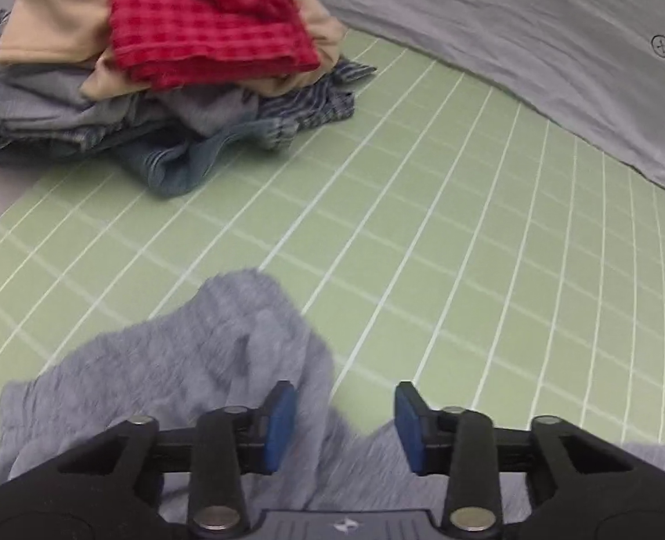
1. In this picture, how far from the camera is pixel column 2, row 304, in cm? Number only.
23.4
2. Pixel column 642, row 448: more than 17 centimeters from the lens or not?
yes
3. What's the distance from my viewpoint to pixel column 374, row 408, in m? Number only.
0.230
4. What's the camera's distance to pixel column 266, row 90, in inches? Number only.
13.2
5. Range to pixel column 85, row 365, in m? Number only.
0.188
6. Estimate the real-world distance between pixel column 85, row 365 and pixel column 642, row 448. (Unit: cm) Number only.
35.0
